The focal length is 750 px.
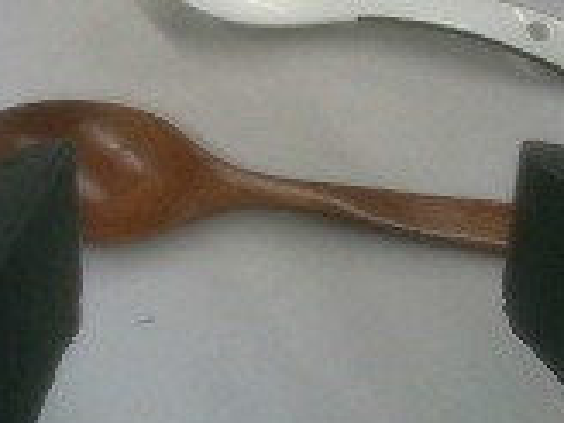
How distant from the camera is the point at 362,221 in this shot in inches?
7.85

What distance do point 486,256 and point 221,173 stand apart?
7.3cm

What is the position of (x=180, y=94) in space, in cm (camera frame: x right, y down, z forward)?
(-3.1, -3.5, 22.2)

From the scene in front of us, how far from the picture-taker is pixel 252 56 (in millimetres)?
225

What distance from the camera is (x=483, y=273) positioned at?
0.201 metres

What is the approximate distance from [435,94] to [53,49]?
118 millimetres

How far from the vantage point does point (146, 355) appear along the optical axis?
0.644ft

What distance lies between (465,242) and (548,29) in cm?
6.6

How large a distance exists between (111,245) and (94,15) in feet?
0.257

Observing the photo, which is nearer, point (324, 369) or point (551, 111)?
point (324, 369)

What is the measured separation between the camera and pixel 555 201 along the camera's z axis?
9.0 cm

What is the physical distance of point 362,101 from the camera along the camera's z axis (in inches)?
8.60

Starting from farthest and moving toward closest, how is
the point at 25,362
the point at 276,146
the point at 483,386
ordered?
the point at 276,146 > the point at 483,386 > the point at 25,362

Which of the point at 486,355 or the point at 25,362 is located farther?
the point at 486,355

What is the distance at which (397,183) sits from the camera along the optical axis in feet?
0.688

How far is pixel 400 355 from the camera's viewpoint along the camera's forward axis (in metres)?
0.195

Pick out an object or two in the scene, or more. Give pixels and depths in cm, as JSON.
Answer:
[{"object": "wooden spoon", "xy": [187, 177], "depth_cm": 19.8}]

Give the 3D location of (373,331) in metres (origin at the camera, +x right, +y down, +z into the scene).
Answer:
(0.023, 0.030, 0.197)
